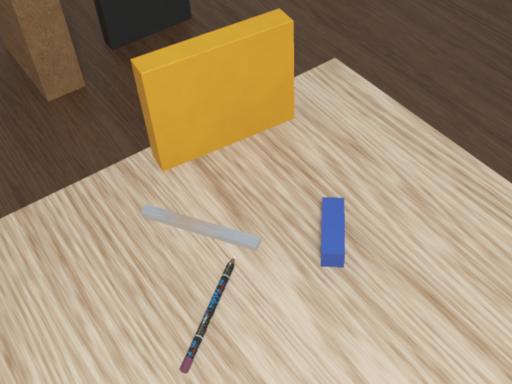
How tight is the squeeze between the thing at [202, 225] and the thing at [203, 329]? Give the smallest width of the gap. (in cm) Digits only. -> 1.9
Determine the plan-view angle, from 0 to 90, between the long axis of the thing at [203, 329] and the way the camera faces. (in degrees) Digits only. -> 22
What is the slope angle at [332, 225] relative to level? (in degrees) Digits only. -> 0
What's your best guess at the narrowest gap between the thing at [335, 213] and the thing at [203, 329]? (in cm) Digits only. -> 9.4
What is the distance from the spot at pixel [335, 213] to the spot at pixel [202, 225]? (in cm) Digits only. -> 15.4
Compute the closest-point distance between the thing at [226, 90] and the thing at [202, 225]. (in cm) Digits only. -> 6.2
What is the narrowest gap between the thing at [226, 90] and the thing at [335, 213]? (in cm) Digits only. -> 16.0
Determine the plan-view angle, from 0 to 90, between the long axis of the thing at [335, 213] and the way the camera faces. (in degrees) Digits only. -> 8
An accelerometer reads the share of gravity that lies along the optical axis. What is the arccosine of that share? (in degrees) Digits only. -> 43
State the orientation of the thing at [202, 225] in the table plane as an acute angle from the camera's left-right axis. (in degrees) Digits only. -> 23
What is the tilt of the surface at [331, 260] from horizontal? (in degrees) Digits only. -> 90
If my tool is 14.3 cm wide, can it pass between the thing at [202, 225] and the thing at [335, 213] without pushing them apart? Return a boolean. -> False
